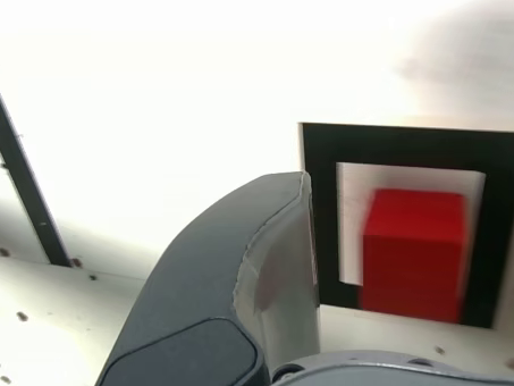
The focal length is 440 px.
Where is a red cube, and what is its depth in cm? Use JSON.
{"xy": [415, 234], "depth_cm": 16.9}
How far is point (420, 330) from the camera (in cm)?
23.9
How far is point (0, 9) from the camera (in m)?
0.211
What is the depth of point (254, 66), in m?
0.190
